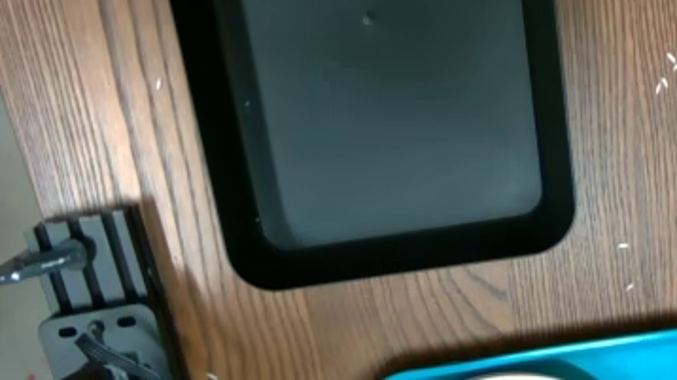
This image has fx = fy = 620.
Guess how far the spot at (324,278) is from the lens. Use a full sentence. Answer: Measured from the camera, the spot at (324,278) is 14.6 inches away.
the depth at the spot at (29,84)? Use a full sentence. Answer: In this image, the depth of the spot at (29,84) is roughly 14.7 inches.
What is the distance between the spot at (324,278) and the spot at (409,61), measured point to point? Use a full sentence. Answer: The distance of the spot at (324,278) from the spot at (409,61) is about 5.4 inches.
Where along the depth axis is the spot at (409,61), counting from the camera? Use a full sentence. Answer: The spot at (409,61) appears at a camera distance of 13.4 inches.
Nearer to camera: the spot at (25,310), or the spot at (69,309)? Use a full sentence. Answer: The spot at (25,310) and the spot at (69,309) differ in depth, and the closer of them is the spot at (69,309).
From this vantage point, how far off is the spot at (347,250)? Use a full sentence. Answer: The range from the camera to the spot at (347,250) is 14.6 inches.
